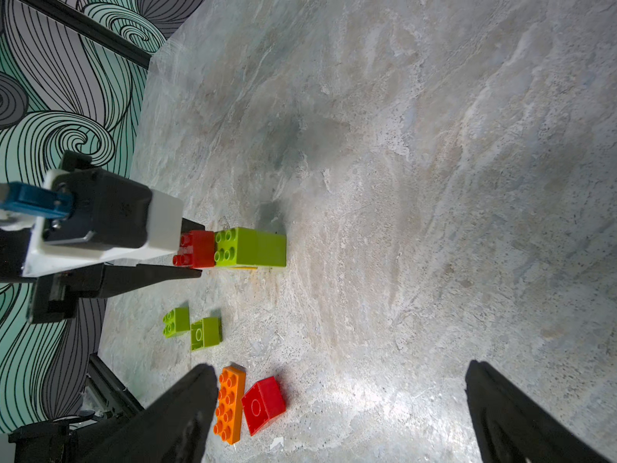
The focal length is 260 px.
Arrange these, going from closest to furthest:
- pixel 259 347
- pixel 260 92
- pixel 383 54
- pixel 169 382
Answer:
1. pixel 383 54
2. pixel 259 347
3. pixel 260 92
4. pixel 169 382

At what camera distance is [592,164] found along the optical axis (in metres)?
0.121

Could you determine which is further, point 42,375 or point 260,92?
point 42,375

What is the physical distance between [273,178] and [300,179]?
4.2 cm

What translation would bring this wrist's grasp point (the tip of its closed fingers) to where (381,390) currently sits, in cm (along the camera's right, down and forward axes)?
(4.3, 5.8, 9.1)

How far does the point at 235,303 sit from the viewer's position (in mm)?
318

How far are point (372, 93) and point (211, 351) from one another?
329 millimetres

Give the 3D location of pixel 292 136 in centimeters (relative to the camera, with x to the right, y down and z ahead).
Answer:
(-1.6, -9.6, 28.4)

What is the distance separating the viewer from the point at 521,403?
6.7cm

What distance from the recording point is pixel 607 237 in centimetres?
11.5

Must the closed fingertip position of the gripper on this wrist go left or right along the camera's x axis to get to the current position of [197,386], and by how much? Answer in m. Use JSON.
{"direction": "left", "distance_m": 0.048}

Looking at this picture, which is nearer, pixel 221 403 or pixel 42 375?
pixel 221 403

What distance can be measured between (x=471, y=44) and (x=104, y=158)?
840 mm

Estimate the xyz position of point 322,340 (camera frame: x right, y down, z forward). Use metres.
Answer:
(0.013, 0.088, 0.227)

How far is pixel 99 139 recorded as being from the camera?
2.337ft

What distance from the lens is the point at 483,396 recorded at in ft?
0.269

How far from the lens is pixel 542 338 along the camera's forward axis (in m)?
0.128

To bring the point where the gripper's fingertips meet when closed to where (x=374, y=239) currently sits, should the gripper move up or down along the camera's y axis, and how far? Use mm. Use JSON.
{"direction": "up", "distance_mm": 44}

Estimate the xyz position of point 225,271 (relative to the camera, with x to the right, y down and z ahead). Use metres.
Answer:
(-0.101, 0.046, 0.338)

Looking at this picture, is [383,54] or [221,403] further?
[221,403]

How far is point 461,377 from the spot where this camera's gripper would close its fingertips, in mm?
108

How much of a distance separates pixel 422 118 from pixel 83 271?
270 millimetres

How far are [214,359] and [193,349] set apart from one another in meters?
0.027

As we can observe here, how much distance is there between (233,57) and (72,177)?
0.312 meters

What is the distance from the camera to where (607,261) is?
114 millimetres

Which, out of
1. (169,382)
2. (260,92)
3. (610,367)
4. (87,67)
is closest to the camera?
(610,367)

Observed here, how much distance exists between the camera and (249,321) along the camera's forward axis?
29.6cm
